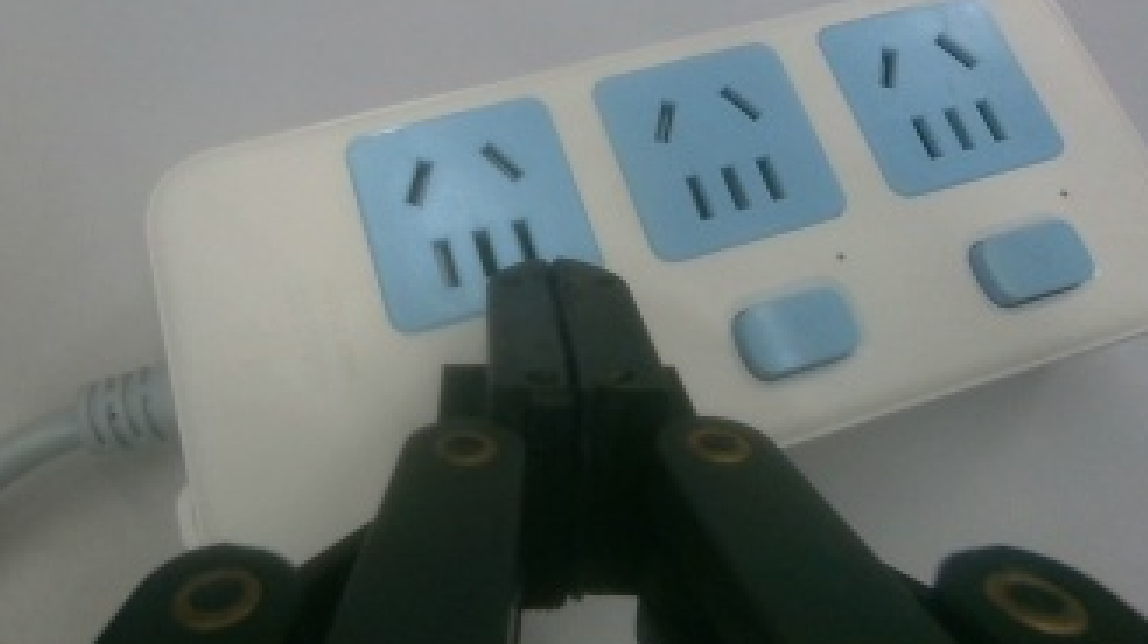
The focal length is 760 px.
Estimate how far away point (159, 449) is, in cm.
13.7
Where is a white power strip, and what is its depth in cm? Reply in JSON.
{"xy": [855, 176], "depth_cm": 12.6}
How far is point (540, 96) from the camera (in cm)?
12.9
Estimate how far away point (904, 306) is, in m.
0.119
